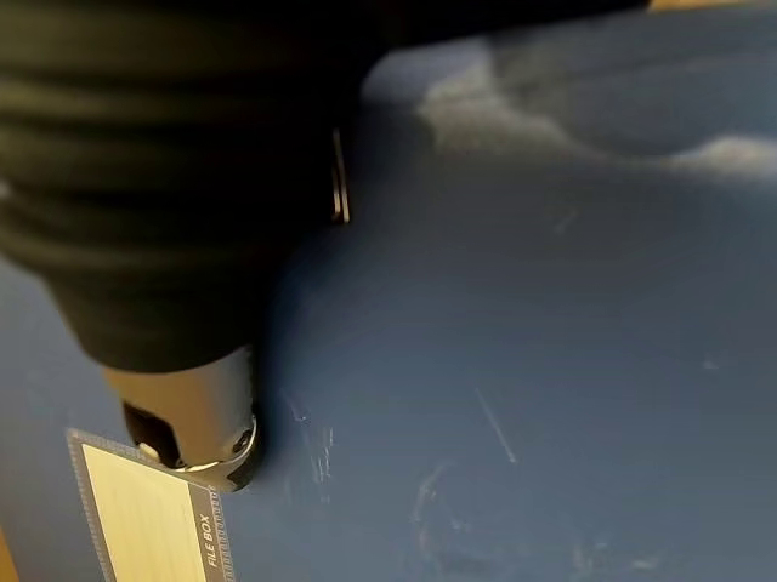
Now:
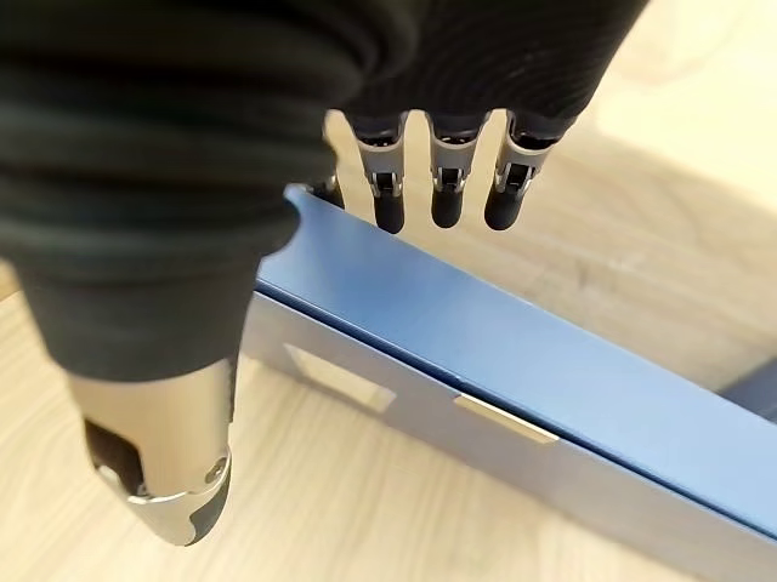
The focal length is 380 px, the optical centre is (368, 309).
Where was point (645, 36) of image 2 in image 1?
out of view
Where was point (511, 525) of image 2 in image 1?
out of view
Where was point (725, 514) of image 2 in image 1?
out of view
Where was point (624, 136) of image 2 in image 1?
out of view
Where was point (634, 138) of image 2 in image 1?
out of view
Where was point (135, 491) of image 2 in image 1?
on the gripper
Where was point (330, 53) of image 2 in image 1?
on the gripper
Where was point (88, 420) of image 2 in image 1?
on the gripper
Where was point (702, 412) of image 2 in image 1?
out of view
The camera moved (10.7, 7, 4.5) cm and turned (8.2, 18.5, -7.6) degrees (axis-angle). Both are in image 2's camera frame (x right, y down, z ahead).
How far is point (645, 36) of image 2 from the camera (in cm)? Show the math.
Match in image 1: out of view, so can't triangulate
Depth by eye ≈ 16.0 cm
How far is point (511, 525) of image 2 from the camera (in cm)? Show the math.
Match in image 1: out of view, so can't triangulate
Depth by eye ≈ 31.4 cm
